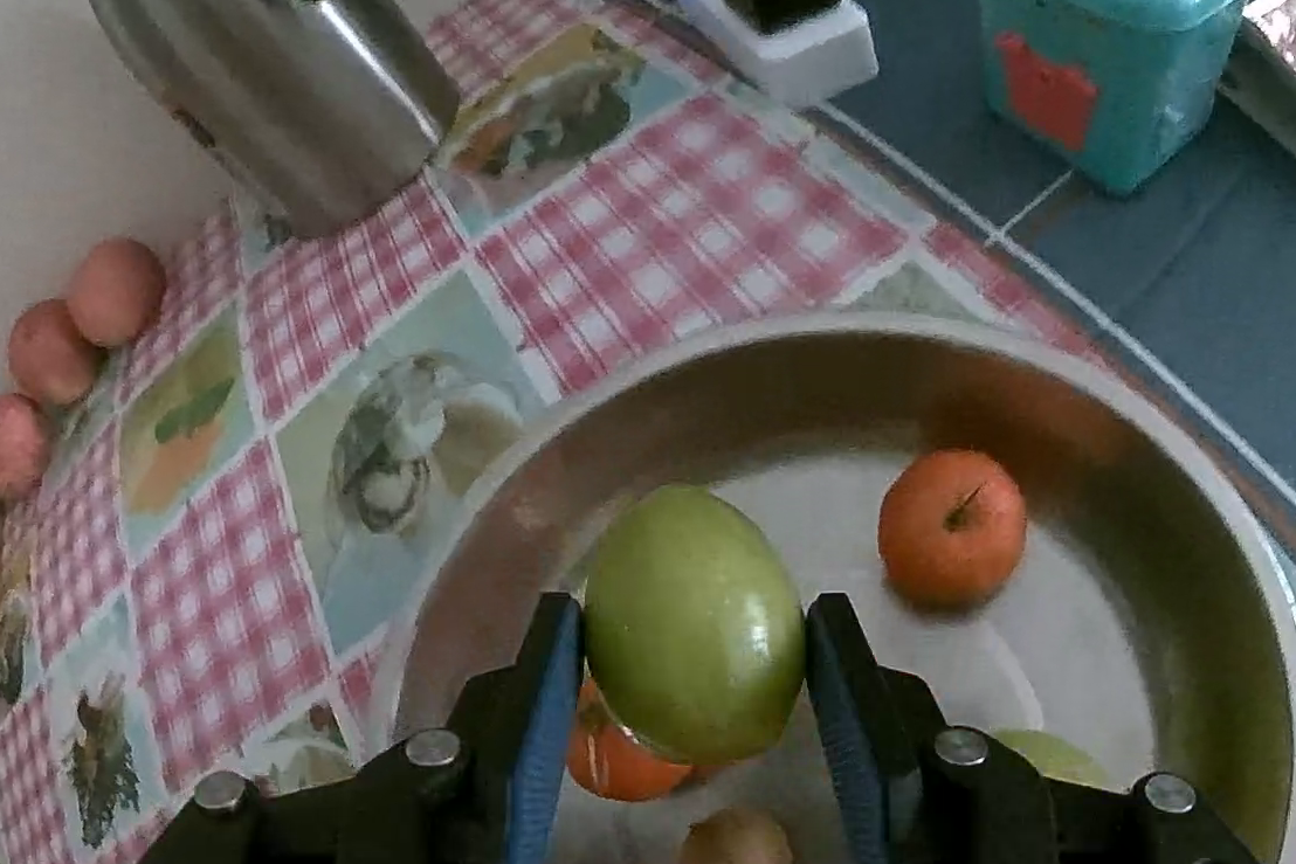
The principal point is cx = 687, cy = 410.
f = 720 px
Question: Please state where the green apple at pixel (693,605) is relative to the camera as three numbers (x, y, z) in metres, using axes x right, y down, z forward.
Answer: (0.001, 0.026, 0.106)

